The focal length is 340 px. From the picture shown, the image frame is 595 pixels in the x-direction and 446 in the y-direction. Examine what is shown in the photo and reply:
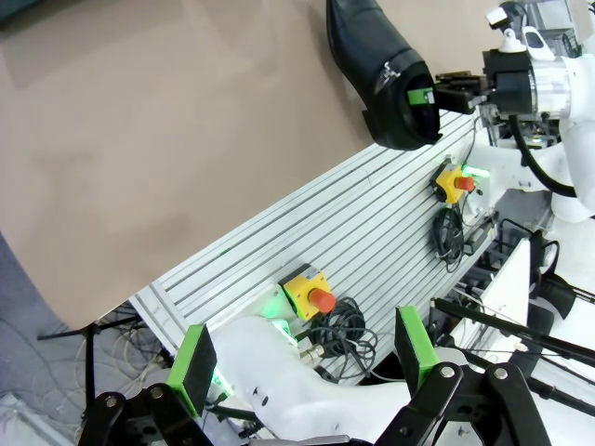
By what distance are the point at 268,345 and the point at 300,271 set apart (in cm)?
17.3

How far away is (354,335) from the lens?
76.5 centimetres

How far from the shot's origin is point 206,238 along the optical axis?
410 millimetres

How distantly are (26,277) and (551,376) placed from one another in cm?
326.1

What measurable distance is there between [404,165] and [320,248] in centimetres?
29.9

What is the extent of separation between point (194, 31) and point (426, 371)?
0.410 m

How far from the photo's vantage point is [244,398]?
0.479 metres

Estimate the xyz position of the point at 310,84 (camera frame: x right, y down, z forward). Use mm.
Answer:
(13, -204, 442)

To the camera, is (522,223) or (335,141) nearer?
(335,141)

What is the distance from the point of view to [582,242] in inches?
94.93

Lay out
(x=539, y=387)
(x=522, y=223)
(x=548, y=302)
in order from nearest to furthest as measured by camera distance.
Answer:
(x=539, y=387) < (x=548, y=302) < (x=522, y=223)

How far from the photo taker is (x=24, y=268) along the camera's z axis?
29.0cm

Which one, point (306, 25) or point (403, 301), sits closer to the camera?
point (306, 25)

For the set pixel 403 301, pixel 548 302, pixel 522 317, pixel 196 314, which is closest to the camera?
pixel 196 314

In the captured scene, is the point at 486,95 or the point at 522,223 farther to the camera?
the point at 522,223

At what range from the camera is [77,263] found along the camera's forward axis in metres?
0.327

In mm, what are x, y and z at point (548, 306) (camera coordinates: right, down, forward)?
(2053, 633, 2205)

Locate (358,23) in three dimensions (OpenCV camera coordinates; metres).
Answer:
(0.078, -0.279, 0.393)

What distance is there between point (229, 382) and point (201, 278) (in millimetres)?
188

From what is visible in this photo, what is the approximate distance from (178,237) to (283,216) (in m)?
0.268

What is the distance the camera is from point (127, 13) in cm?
29.3

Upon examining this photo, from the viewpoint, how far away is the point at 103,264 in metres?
0.344

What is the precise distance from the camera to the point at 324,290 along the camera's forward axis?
2.100ft
